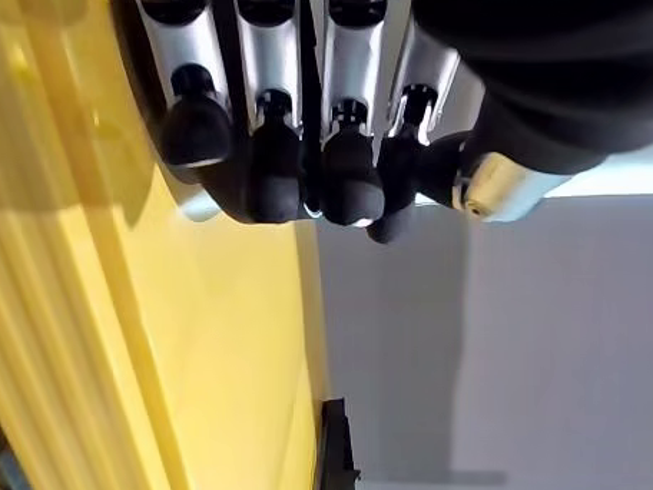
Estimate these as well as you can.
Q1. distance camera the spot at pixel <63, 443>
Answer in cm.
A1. 16.6 centimetres.

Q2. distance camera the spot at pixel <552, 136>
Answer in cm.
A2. 6.9 centimetres.

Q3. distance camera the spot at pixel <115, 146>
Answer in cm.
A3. 13.0 centimetres.

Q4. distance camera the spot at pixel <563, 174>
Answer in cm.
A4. 8.0 centimetres.

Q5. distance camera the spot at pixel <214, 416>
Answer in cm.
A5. 20.1 centimetres.

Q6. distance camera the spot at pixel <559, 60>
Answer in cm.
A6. 5.5 centimetres.

